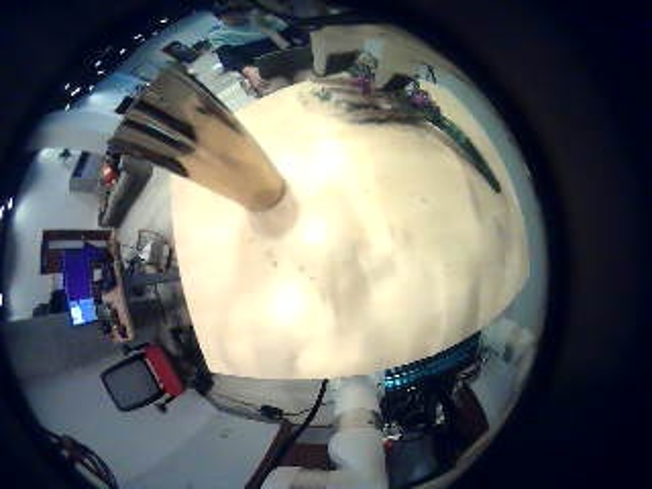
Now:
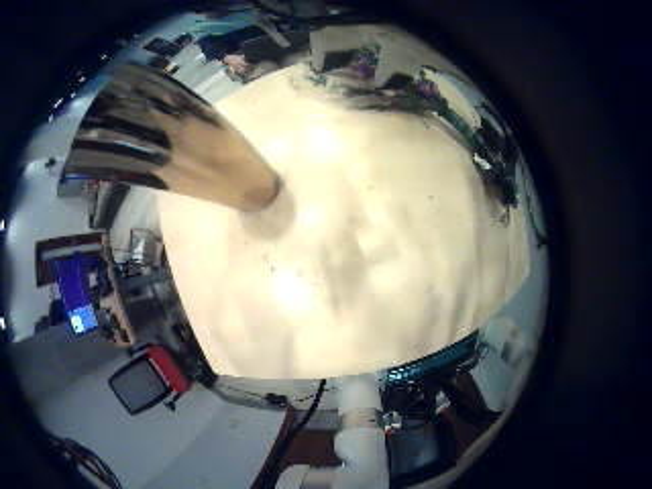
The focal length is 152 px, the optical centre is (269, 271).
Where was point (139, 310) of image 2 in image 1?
[140, 311]
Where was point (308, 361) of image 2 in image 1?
[306, 362]
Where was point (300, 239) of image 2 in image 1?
[302, 238]
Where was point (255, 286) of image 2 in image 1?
[258, 282]
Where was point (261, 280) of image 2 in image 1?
[264, 276]
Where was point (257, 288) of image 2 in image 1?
[259, 284]
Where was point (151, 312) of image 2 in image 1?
[152, 314]
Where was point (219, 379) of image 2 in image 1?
[213, 387]
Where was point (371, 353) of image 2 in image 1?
[370, 355]
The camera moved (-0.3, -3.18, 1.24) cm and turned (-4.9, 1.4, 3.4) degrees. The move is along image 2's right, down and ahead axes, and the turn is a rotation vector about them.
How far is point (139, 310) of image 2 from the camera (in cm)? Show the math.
Match in image 1: (140, 311)
Lens distortion: too large to triangulate
Depth ≈ 150.7 cm
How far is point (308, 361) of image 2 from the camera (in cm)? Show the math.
Match in image 1: (306, 362)
Lens distortion: too large to triangulate
Depth ≈ 29.4 cm
